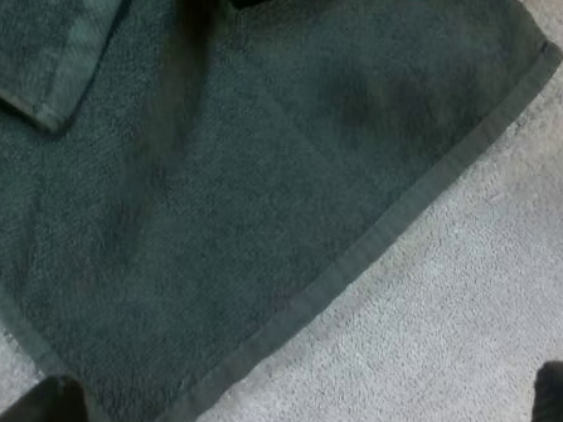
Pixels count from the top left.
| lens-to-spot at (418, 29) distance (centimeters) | 36.4 |
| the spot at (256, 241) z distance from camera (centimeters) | 31.0 |
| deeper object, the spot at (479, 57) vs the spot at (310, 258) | spot at (479, 57) |
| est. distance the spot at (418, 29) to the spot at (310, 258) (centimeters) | 12.7 |
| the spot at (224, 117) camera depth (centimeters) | 31.9 |
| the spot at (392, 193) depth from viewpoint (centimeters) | 33.9 |
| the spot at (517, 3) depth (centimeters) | 38.8 |
